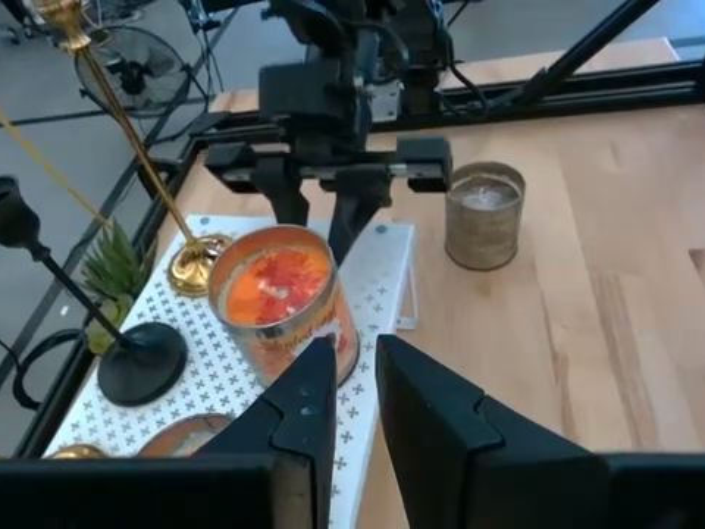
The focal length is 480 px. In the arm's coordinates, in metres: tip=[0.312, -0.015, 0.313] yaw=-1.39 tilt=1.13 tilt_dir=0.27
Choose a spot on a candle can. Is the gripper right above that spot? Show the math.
Candle can: pixel (275, 285)
Where the gripper would land: below the picture
Error right in the picture ≈ -0.048 m
Error up in the picture ≈ 0.121 m
Picture right, in the arm's axes = (cos(yaw), sin(yaw)) = (cos(-1.39), sin(-1.39)) = (0.180, -0.984)
Picture up, in the arm's axes = (-sin(yaw), cos(yaw)) = (0.984, 0.180)
Move = error right × picture right + error up × picture up = -0.048 × (0.180, -0.984) + 0.121 × (0.984, 0.180) = (0.110, 0.069) m
New position = tip + move = (0.312, -0.015) + (0.110, 0.069) = (0.422, 0.054) m
Distance to move = √(0.110² + 0.069²) = 0.130 m
Lined up (within 0.02 m)? 0.130 ≥ 0.02, so no
